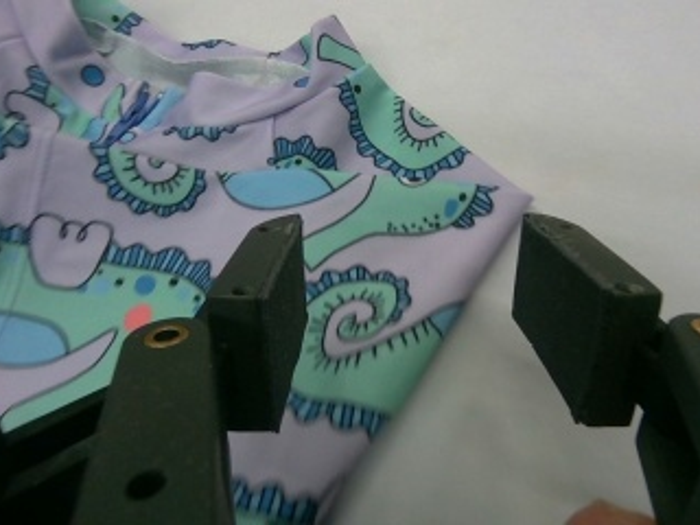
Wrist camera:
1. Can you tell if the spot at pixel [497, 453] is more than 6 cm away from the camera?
Yes.
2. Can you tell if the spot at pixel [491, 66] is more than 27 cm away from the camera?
No.
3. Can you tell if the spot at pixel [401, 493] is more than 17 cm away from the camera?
No.
